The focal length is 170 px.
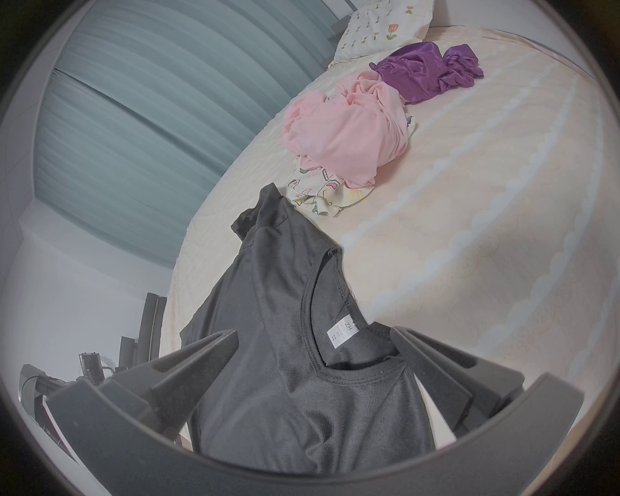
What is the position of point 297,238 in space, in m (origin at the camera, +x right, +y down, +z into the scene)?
(-0.017, -0.014, 0.233)

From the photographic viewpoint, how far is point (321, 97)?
21.4cm

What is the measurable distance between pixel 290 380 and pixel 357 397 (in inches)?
3.04

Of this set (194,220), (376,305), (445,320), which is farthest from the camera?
(194,220)

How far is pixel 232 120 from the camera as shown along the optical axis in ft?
3.422

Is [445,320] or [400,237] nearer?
[445,320]

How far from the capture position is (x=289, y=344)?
0.175 m

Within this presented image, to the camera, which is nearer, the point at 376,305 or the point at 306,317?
the point at 376,305

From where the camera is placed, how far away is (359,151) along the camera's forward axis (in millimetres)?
153

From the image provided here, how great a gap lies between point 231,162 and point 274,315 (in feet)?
5.043

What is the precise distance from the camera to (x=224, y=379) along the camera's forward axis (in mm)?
230

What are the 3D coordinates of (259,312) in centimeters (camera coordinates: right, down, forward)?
(-7.7, 9.6, 23.9)

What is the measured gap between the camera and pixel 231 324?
10.73 inches

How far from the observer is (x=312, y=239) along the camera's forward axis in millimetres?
207

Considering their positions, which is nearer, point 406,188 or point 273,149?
point 406,188

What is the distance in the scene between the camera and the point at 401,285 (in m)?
0.136

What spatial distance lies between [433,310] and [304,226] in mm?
176

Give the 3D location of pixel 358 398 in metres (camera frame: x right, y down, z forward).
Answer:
(0.042, 0.129, 0.111)

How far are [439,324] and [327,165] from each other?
20.1 centimetres

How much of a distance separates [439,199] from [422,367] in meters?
0.153

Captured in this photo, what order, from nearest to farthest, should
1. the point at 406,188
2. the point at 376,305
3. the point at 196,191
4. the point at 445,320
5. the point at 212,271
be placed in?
the point at 445,320 → the point at 376,305 → the point at 406,188 → the point at 212,271 → the point at 196,191

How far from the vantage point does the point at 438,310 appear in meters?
0.109

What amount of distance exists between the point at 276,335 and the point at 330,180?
201mm
